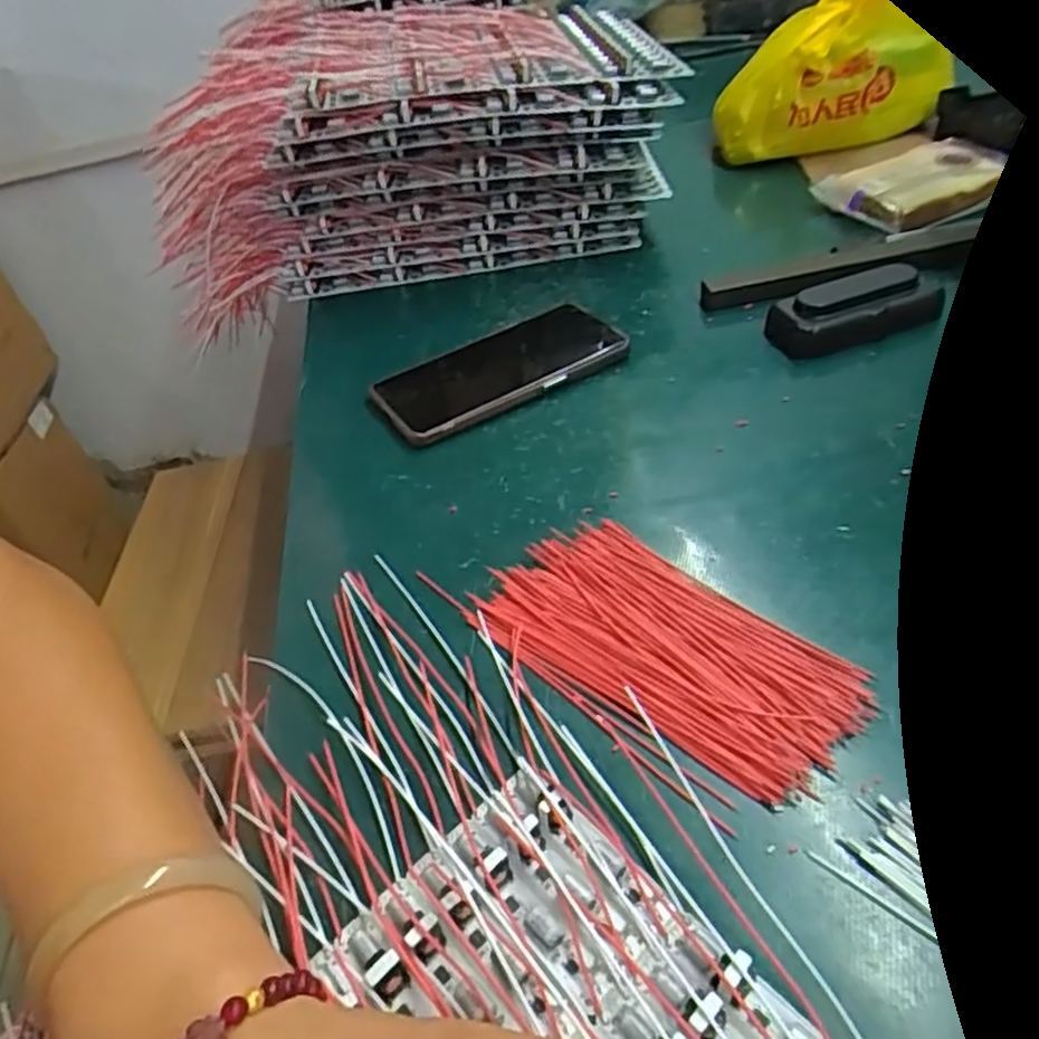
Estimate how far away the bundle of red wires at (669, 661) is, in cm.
32.0
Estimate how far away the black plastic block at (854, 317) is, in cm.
48.0
